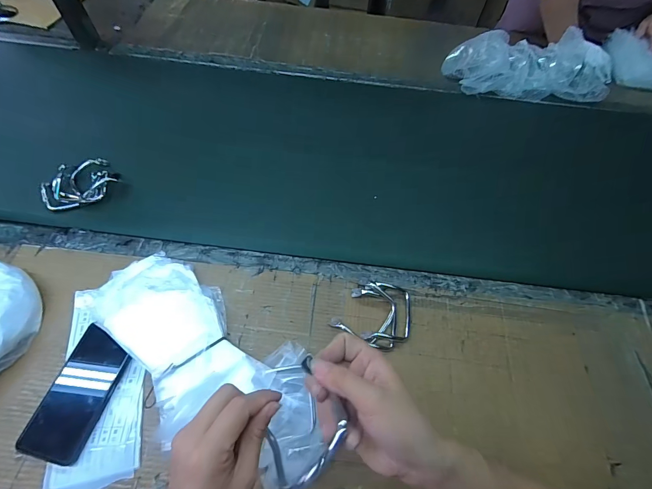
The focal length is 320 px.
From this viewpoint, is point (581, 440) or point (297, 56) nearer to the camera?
point (581, 440)

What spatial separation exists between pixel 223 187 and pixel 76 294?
33.0 centimetres

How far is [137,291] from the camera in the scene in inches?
18.59

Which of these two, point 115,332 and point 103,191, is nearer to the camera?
point 115,332

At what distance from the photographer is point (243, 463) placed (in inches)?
9.96

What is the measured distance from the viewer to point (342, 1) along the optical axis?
2023 mm

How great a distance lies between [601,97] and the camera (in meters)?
0.790

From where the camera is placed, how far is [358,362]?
28.8 centimetres

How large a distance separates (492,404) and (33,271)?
28.48 inches

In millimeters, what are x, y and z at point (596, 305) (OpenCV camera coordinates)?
(438, 99, 516)

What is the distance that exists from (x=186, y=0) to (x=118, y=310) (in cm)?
93.9

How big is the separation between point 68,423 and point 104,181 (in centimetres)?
39.2

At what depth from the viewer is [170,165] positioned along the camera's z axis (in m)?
0.641

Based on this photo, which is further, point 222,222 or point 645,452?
point 222,222

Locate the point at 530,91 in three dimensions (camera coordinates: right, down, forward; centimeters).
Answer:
(49.5, -37.1, 77.6)

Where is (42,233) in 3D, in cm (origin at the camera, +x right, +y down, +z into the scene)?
(-48.6, -1.9, 54.8)

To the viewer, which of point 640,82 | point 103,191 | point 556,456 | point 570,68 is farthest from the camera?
point 640,82

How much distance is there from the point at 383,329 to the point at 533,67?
75.7cm

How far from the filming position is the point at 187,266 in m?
0.510

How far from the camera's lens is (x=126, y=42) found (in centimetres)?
82.2

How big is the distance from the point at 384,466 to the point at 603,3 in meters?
1.248

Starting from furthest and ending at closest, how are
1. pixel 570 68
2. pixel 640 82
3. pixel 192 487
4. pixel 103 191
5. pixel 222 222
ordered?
pixel 640 82 > pixel 570 68 > pixel 222 222 > pixel 103 191 > pixel 192 487

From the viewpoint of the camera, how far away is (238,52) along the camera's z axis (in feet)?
2.717
